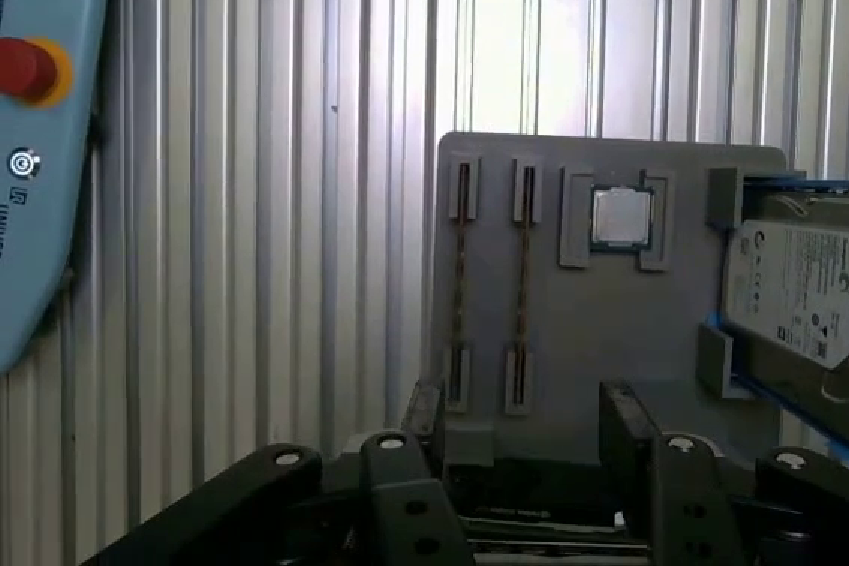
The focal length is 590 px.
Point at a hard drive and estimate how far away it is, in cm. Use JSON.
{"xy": [816, 298], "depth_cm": 25.6}
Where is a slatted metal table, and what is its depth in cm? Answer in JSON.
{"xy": [271, 223], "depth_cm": 35.4}
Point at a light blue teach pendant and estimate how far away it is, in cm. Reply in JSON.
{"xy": [45, 117], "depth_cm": 31.3}
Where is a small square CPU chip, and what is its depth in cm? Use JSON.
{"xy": [617, 217], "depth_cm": 33.7}
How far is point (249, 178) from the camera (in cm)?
35.3
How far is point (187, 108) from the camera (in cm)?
35.1
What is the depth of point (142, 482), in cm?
35.9
